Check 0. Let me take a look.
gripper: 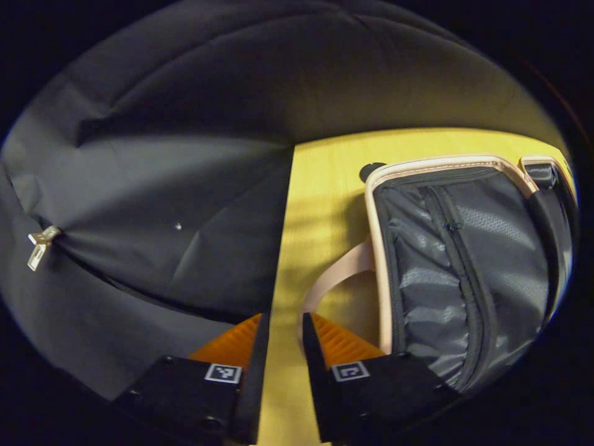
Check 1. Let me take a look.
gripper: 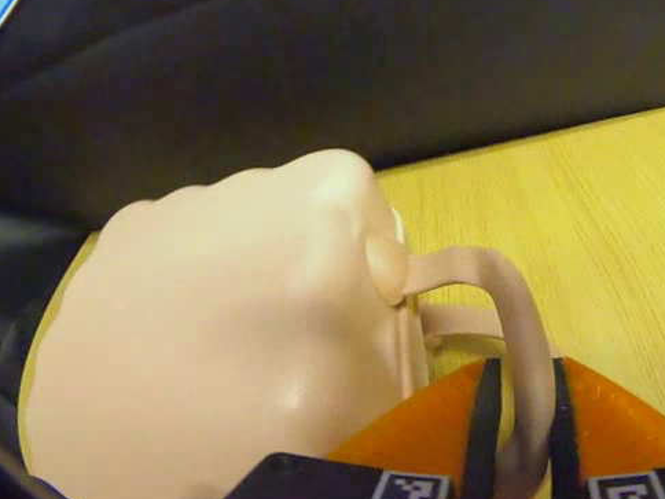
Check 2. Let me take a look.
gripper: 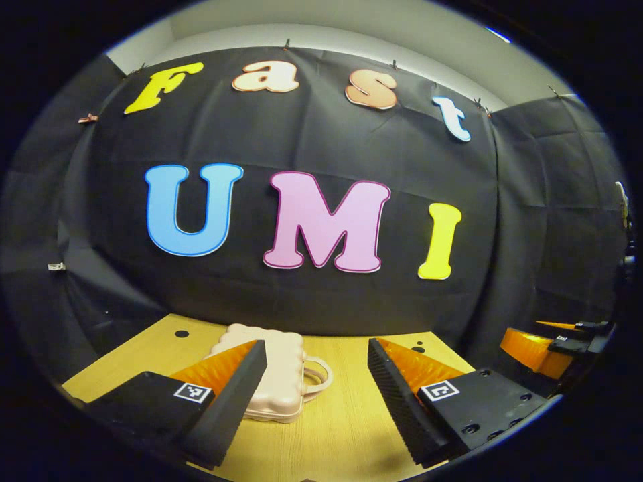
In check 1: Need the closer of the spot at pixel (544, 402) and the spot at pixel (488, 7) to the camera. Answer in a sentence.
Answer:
Depth-wise, of the spot at pixel (544, 402) and the spot at pixel (488, 7), the nearer is the spot at pixel (544, 402).
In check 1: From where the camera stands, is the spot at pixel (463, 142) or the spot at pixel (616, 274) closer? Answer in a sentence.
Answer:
The spot at pixel (463, 142) and the spot at pixel (616, 274) differ in depth, and the closer of them is the spot at pixel (616, 274).
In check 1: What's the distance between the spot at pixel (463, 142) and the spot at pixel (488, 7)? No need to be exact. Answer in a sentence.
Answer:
distance from the spot at pixel (463, 142) to the spot at pixel (488, 7) is roughly 0.16 metres
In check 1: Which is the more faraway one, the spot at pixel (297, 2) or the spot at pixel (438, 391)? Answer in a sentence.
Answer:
Comparing the spot at pixel (438, 391) and the spot at pixel (297, 2), the more distant object is the spot at pixel (297, 2).
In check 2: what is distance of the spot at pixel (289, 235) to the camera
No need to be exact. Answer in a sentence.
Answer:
Seen from the camera, the spot at pixel (289, 235) lies at a depth of 0.59 metres.
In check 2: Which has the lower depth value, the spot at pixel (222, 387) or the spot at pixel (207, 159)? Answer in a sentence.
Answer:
Of the spot at pixel (222, 387) and the spot at pixel (207, 159), the lower depth value goes to the spot at pixel (222, 387).
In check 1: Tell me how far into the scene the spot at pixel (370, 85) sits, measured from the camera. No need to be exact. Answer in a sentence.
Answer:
Measured from the camera, the spot at pixel (370, 85) is 0.35 metres away.
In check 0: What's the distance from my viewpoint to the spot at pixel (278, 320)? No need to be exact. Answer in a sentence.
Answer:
The image puts the spot at pixel (278, 320) at a depth of 0.18 metres.
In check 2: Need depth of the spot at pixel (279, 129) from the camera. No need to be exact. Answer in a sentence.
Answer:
The image puts the spot at pixel (279, 129) at a depth of 0.57 metres.
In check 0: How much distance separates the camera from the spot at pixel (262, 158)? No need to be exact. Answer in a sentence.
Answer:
Relative to the camera, the spot at pixel (262, 158) sits at a depth of 0.40 metres.
